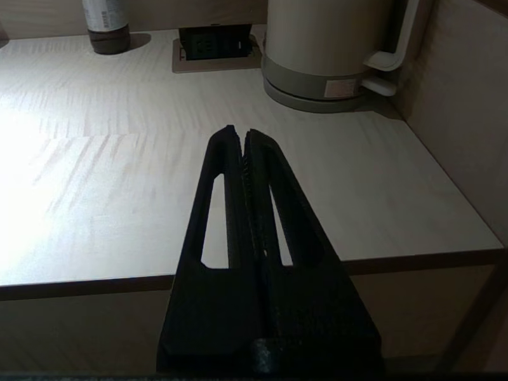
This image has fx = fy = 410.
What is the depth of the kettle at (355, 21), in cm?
45.7
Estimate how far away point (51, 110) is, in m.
0.528
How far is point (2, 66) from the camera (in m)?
0.637
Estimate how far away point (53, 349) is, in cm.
36.9
